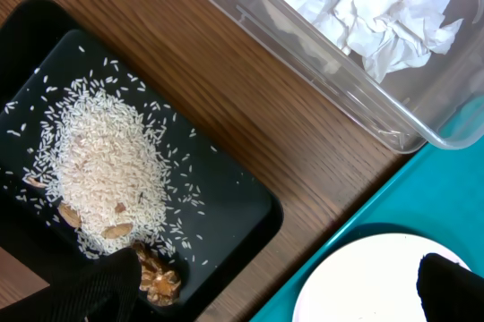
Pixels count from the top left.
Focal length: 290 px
Input: Where does the white tissue at pixel (390, 29) sit, left or right, with respect to the gripper?
Output: Right
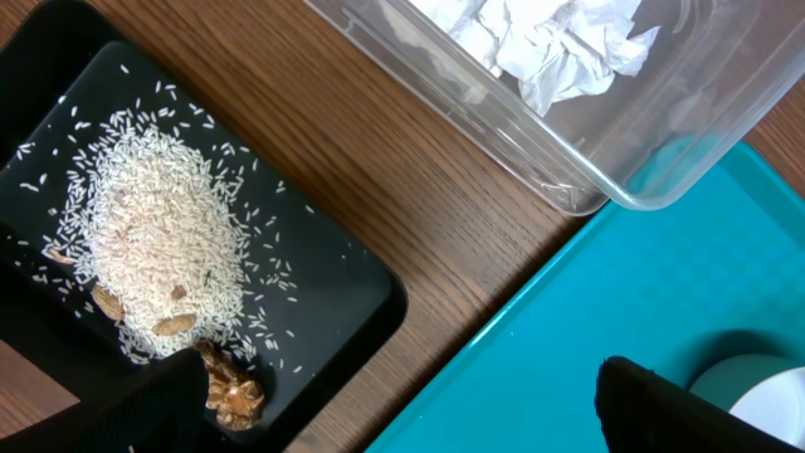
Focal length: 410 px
Input: Where does the black tray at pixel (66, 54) sit, left or right, with respect to the gripper?
Output: Left
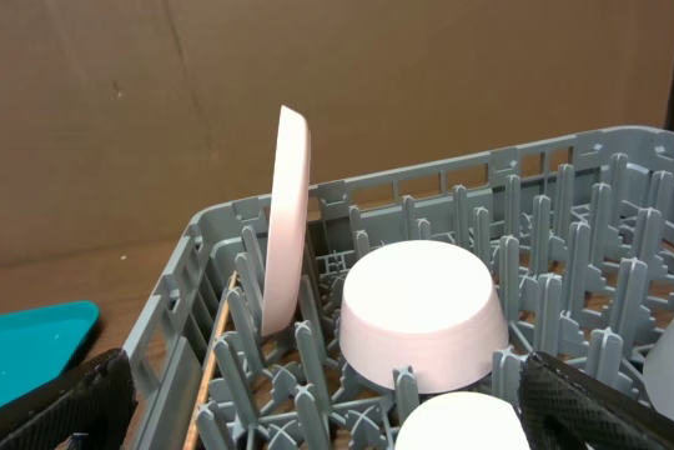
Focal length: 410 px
Input: Where does the white dish at pixel (293, 154) sit, left or right, with respect to the gripper?
Output: Left
